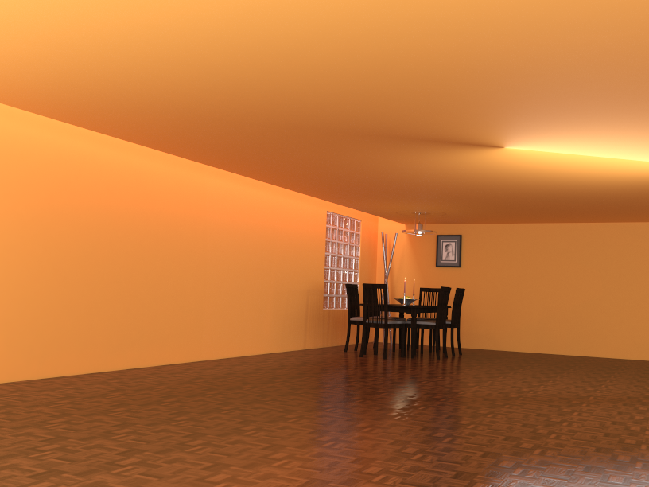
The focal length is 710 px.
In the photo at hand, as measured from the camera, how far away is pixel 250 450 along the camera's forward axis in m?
2.96

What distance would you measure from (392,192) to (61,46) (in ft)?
14.3

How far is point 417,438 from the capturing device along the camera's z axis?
3343mm

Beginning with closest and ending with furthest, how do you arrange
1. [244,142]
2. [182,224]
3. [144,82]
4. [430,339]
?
[144,82]
[244,142]
[182,224]
[430,339]

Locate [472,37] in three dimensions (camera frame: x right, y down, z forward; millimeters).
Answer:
(589, -823, 2818)

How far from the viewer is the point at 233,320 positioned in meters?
7.07

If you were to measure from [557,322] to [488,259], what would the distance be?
123 centimetres

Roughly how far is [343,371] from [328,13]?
159 inches

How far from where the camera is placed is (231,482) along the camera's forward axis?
2.45m

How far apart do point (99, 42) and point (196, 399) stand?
7.21 feet

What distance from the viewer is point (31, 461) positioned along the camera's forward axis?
8.74ft

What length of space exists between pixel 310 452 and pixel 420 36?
177 cm

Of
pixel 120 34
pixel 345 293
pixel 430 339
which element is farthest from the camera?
pixel 345 293

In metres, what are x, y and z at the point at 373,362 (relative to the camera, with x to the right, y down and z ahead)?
(0.49, 1.20, 7.07)

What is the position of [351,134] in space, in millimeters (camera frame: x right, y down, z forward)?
(175, -710, 4627)

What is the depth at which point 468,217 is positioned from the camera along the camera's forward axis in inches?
354

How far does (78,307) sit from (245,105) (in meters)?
2.26

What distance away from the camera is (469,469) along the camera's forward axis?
108 inches

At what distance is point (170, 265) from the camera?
621 cm

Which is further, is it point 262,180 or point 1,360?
point 262,180

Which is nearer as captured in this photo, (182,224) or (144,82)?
(144,82)

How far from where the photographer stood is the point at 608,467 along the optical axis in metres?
2.87

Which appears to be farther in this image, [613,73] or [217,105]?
[217,105]
